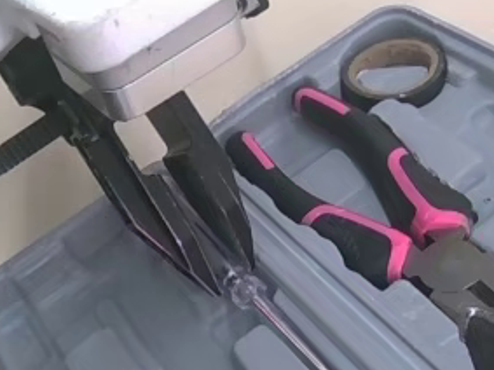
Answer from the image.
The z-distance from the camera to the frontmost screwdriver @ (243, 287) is 10.1 in.
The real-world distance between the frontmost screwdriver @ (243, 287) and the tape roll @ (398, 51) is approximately 5.6 in.
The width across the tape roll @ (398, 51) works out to 1.8 in.
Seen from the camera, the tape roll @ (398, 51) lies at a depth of 12.3 in.
